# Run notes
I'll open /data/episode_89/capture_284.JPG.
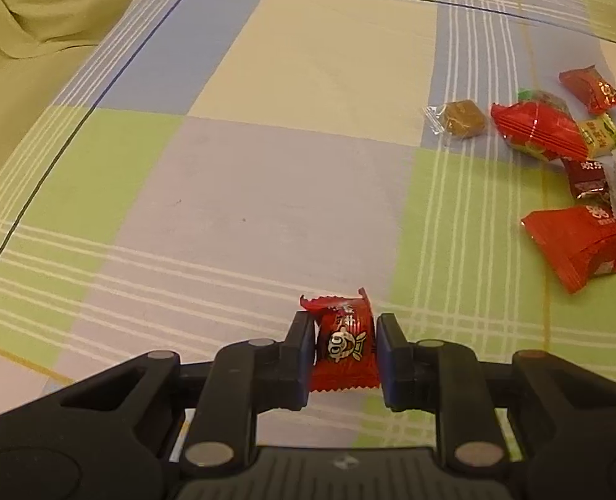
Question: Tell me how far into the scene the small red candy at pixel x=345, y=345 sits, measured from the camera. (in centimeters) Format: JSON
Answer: {"answer_cm": 14.6}

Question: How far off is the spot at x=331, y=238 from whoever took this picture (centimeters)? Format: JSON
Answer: {"answer_cm": 22.9}

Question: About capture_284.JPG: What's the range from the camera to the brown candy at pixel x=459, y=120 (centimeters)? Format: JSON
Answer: {"answer_cm": 24.8}

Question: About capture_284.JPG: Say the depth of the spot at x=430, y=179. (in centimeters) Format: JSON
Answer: {"answer_cm": 24.3}

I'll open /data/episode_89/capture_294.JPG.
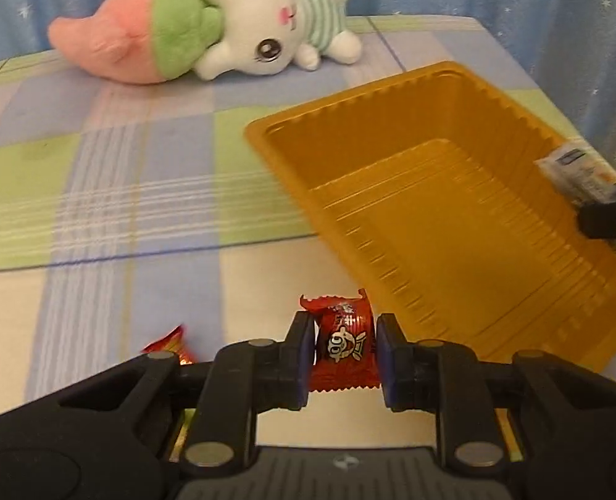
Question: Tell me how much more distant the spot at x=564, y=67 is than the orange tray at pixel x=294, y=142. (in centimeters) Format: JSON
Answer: {"answer_cm": 43.3}

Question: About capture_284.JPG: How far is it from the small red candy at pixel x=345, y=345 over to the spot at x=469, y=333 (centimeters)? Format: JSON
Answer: {"answer_cm": 8.1}

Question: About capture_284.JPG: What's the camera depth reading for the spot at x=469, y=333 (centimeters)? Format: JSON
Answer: {"answer_cm": 19.9}

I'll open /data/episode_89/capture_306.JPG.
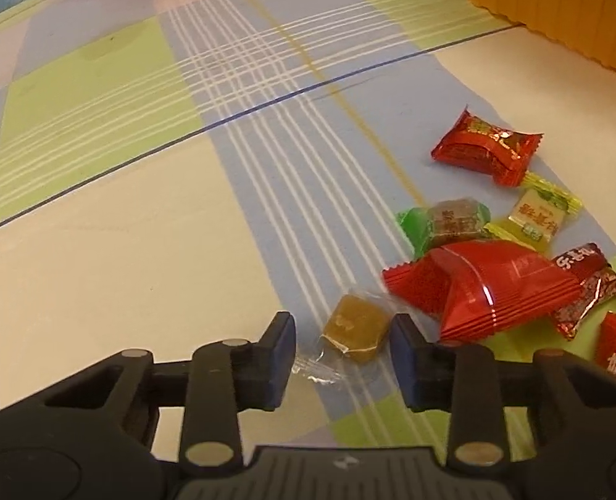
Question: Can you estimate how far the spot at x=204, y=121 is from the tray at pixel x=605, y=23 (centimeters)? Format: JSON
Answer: {"answer_cm": 25.0}

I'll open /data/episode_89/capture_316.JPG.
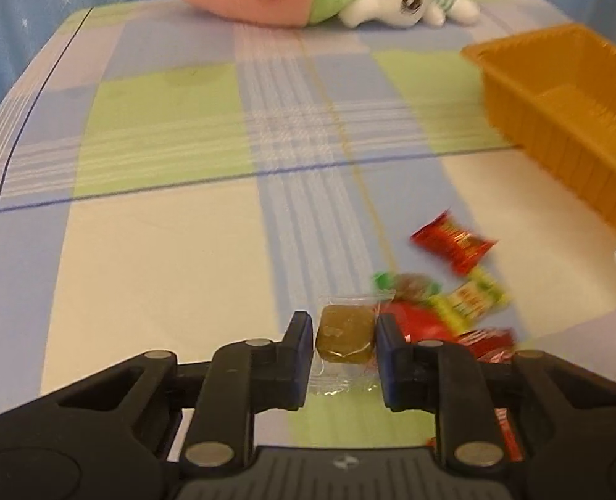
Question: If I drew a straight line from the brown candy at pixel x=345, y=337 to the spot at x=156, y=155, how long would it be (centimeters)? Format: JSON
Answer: {"answer_cm": 27.1}

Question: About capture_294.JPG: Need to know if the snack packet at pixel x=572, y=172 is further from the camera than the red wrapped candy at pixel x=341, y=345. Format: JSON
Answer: {"answer": true}

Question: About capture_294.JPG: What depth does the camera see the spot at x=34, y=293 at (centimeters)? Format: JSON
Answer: {"answer_cm": 31.4}

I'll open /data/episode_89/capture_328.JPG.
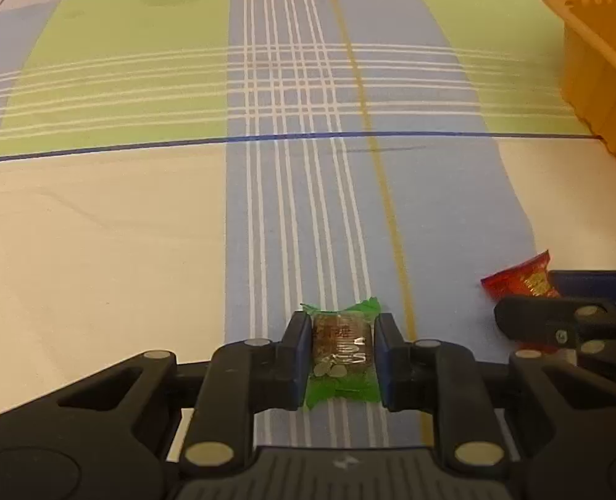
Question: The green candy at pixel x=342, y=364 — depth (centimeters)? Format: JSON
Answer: {"answer_cm": 13.9}

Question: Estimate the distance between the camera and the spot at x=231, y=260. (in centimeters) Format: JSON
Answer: {"answer_cm": 19.8}

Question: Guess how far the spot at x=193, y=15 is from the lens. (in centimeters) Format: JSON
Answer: {"answer_cm": 28.6}

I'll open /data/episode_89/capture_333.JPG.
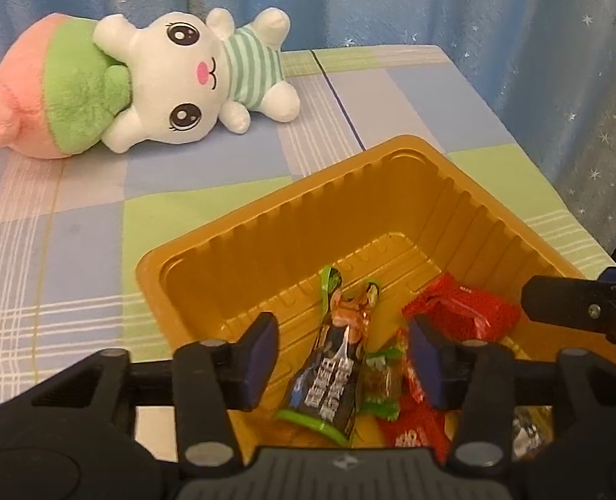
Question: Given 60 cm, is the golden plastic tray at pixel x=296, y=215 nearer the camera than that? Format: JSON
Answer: {"answer": true}

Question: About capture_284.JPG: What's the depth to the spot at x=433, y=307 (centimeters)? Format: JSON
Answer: {"answer_cm": 20.7}

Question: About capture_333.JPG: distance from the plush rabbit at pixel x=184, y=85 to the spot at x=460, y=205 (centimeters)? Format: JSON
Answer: {"answer_cm": 24.9}

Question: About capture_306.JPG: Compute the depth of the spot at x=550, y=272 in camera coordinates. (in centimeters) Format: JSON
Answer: {"answer_cm": 13.4}

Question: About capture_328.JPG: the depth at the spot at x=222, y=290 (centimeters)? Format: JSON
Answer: {"answer_cm": 19.2}

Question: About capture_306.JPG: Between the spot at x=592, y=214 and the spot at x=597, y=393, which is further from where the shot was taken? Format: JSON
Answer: {"answer": "spot at x=592, y=214"}

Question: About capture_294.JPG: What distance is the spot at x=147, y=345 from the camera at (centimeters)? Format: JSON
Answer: {"answer_cm": 29.0}

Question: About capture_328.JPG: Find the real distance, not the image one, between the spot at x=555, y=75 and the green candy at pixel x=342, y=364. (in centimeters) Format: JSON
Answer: {"answer_cm": 26.4}

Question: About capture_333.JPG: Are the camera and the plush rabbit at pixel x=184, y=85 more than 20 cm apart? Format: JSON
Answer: {"answer": true}

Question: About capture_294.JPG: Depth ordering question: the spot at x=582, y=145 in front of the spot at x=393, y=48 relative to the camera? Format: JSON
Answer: {"answer": true}

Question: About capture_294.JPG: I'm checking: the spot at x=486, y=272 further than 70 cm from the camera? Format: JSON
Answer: {"answer": false}

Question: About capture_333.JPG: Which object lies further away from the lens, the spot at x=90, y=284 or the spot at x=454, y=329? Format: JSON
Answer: {"answer": "spot at x=90, y=284"}

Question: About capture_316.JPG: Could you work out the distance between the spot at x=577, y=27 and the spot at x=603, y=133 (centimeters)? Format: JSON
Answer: {"answer_cm": 13.0}

